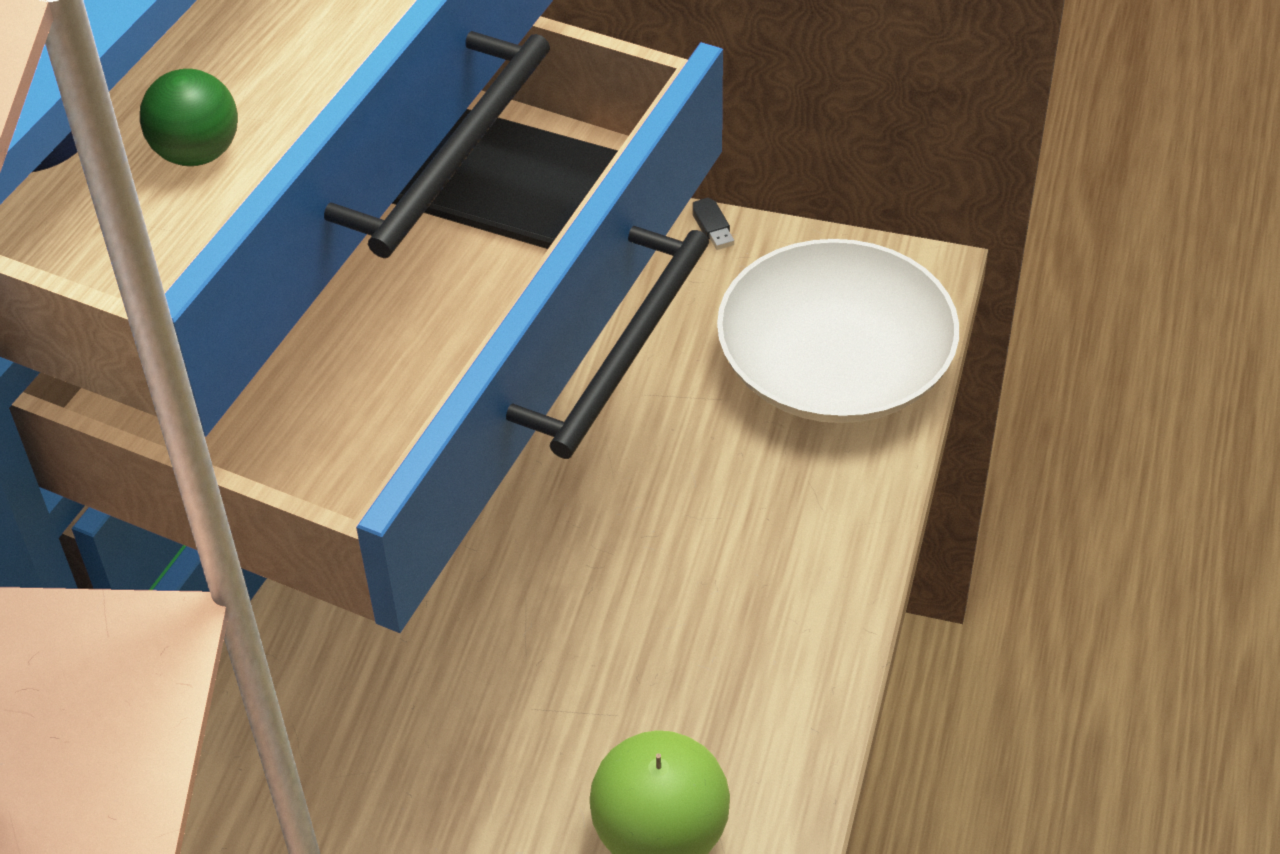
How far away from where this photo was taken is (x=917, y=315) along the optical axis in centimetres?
125.7

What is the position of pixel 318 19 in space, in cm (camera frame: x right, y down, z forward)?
(-15.4, -19.5, 101.6)

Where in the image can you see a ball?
[188, 117]

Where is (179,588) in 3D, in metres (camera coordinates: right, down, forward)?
(-0.228, 0.080, 1.051)

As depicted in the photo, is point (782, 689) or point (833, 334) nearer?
point (782, 689)

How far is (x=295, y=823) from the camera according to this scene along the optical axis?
917 millimetres

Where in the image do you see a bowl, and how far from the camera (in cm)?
(838, 330), 126.6 cm

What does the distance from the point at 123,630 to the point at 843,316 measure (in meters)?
0.595

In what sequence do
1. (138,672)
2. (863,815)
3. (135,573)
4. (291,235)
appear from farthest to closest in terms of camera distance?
(863,815), (135,573), (291,235), (138,672)

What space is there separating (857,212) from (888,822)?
1.932 feet

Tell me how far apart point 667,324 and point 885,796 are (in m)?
0.828

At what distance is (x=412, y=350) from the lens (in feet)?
3.271

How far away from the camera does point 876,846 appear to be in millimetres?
1936

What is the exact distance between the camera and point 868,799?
196.7 centimetres

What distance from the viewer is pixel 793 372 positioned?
49.03 inches

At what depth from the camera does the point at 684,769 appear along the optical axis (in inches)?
39.65

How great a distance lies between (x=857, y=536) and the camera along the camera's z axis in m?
1.171

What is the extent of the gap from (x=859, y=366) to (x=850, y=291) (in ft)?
0.179

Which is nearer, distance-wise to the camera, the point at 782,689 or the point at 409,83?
the point at 409,83
